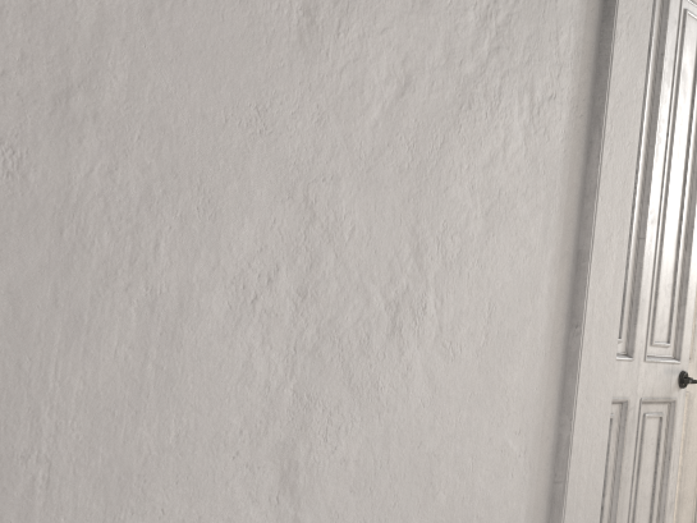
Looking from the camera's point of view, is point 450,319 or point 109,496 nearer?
point 109,496

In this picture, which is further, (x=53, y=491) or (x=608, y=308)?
(x=608, y=308)

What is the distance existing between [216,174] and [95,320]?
49cm

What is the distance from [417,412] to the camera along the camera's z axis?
3.50m

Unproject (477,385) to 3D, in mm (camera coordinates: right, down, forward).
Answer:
(429, 411, 3752)

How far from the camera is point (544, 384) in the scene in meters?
4.09

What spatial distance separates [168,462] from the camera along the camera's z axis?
8.98 ft

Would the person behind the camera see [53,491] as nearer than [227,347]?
Yes

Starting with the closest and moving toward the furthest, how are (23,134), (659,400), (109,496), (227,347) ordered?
(23,134) → (109,496) → (227,347) → (659,400)

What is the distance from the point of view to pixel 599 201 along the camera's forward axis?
4322 mm

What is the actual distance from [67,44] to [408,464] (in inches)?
66.9

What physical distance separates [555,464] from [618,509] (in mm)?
638

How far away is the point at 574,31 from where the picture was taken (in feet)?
13.4

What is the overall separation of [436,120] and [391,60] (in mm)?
282

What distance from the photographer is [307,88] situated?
3.02 metres

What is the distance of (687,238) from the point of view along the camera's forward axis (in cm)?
507

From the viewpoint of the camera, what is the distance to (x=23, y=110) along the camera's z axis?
7.76 feet

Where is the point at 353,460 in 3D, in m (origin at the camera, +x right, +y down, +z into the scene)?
(0.02, 0.57, 3.28)

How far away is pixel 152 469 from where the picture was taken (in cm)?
270

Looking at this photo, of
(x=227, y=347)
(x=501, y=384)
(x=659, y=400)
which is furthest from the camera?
(x=659, y=400)

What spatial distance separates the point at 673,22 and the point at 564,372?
5.40 ft

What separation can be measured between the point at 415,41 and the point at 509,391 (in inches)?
50.6

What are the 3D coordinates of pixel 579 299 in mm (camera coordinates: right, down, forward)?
(862, 143, 4195)
